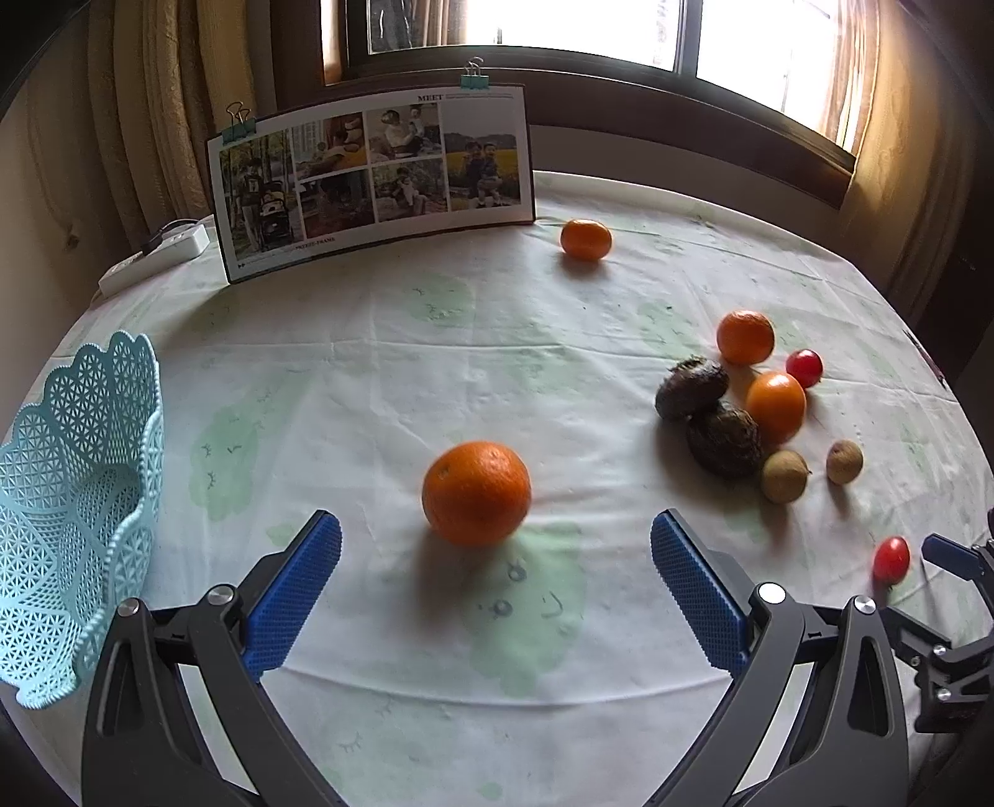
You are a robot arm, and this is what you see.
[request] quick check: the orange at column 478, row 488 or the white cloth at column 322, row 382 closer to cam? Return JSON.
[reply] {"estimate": "orange"}
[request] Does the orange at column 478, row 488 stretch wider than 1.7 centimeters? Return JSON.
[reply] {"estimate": true}
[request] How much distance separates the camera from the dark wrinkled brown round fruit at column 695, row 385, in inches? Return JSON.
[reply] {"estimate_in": 6.2}
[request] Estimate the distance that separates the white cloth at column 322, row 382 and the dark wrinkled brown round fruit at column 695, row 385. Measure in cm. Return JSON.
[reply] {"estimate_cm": 19.0}
